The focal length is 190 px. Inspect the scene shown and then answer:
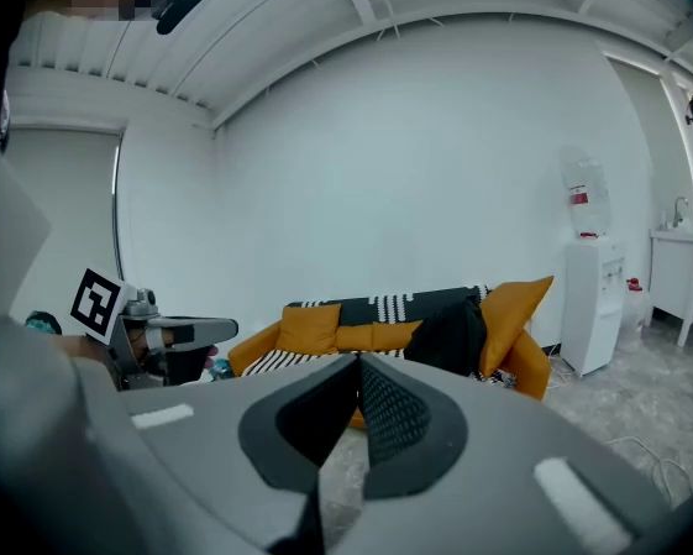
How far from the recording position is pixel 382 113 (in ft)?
3.823

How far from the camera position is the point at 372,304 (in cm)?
145.5

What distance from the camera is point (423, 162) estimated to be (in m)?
1.145

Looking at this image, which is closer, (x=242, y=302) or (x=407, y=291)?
(x=407, y=291)

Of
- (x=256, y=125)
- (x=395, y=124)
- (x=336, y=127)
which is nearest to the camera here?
(x=395, y=124)

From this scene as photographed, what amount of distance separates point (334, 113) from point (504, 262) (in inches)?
73.04

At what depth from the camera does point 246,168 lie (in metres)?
1.807

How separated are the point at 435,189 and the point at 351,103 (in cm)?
106.8

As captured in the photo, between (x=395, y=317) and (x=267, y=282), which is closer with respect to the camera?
(x=395, y=317)

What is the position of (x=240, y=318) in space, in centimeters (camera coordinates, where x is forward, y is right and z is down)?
(220.1, -134.0, 52.3)

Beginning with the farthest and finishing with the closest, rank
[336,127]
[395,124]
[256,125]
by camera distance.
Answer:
[256,125]
[336,127]
[395,124]

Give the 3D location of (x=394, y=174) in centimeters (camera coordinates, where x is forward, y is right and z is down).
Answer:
(124.6, 35.3, -76.4)

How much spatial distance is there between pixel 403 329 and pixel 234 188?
2.345 metres

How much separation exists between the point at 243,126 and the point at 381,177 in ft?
6.307

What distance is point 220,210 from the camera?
204.4 centimetres

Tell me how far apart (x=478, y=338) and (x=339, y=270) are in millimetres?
1134

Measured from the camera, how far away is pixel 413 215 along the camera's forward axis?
1.257 metres

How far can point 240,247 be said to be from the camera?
202.2cm

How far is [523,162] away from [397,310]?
1.447 meters

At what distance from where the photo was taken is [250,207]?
186.0 cm

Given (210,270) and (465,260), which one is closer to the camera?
(465,260)

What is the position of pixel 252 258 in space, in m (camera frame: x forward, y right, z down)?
(1.964, -1.041, -0.196)

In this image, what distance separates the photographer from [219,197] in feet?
6.604
